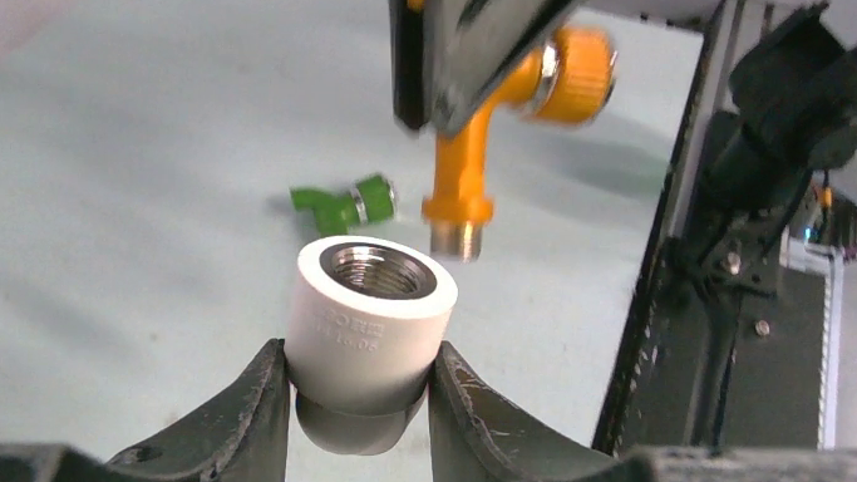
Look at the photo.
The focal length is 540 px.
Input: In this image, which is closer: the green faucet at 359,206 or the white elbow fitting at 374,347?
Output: The white elbow fitting.
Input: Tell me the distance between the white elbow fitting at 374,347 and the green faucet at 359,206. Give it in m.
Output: ~0.335 m.
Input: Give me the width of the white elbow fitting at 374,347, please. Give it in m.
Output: ~0.034 m.
